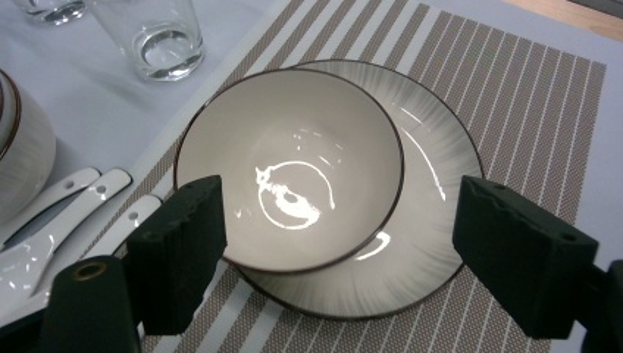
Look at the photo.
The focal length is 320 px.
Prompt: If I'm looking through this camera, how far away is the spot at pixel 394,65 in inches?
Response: 11.1

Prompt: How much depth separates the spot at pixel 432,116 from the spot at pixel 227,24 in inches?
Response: 2.7

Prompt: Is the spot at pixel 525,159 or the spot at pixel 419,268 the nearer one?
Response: spot at pixel 419,268

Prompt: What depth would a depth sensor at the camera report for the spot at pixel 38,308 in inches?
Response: 7.6

